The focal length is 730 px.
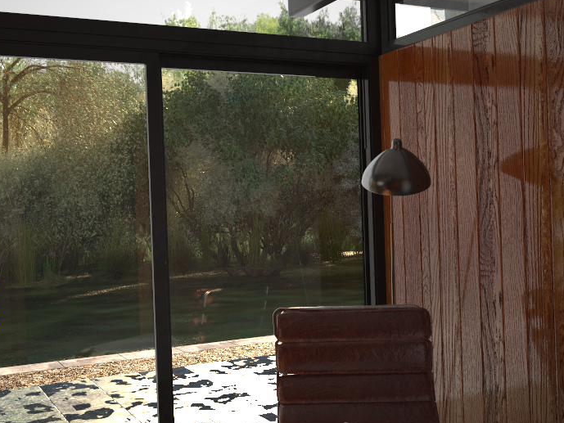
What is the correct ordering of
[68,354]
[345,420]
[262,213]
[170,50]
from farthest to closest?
[262,213] → [170,50] → [68,354] → [345,420]

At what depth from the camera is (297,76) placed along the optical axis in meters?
3.31

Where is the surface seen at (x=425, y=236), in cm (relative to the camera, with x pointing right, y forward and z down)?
(62, 318, 11)

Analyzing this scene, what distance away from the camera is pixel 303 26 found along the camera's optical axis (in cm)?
327

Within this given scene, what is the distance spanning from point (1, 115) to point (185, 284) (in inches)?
39.1

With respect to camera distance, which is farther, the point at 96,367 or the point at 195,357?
the point at 195,357

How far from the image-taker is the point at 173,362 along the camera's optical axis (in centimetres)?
301

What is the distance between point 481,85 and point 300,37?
0.85 metres

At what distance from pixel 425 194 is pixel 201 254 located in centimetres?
100

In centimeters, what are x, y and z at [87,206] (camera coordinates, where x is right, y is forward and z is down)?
(-76, 280, -2)

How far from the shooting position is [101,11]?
284 cm

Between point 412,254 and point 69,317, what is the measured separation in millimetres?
1502

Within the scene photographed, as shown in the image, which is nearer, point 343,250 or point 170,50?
point 170,50

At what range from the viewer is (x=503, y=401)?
280 centimetres

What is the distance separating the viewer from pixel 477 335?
291cm

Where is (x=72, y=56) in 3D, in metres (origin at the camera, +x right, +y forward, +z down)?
(-0.81, 2.78, -0.60)

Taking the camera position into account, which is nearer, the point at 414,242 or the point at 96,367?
the point at 96,367

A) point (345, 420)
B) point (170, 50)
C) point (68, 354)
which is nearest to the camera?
point (345, 420)

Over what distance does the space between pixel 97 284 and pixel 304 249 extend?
0.96 metres

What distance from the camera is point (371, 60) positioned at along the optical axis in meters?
3.42

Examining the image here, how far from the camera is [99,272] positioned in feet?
9.27

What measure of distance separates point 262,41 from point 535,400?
71.3 inches

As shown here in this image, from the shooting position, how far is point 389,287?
3.42 m
